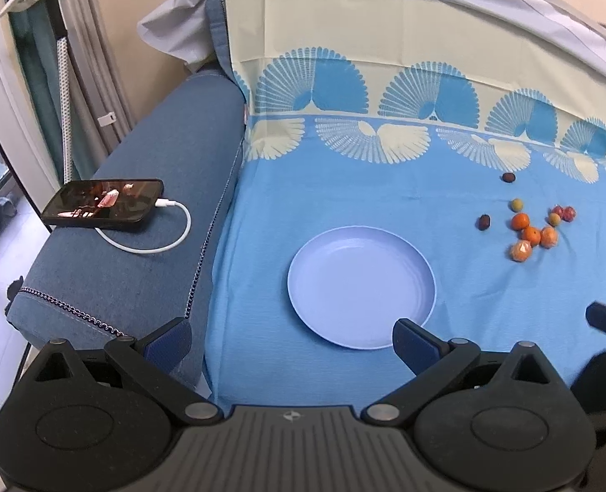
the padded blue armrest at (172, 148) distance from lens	16.6 in
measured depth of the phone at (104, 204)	11.9 in
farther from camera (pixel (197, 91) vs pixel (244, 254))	Pixel (197, 91)
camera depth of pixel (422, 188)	22.1 in
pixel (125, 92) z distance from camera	33.2 in
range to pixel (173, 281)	13.0 in
